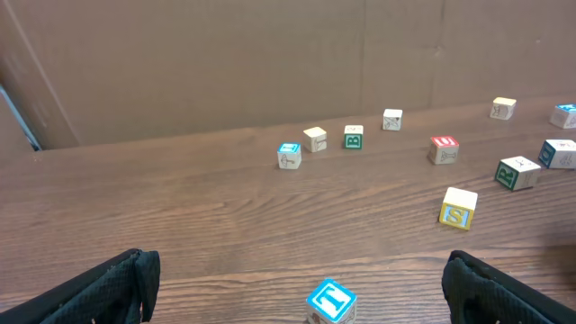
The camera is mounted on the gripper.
When the blue-faced cube seen at (330, 301) and the pale cube seen at (443, 153) are slid together sideways, which edge of the pale cube seen at (443, 153) makes contact, left or right? -> left
In the OpenGL convention, where the camera looks down the negative z axis, which object has a z value nearer to zero, the blue-faced cube seen at (330, 301) or the green-marked cube seen at (353, 130)? -> the blue-faced cube
If a sonar at the camera pinged, whose echo would come back last, the green-marked cube seen at (353, 130) or the blue-faced cube seen at (330, 301)? -> the green-marked cube
Seen through the front of a slide of this image, which side holds the pale cube seen at (443, 153), left or right? -> right
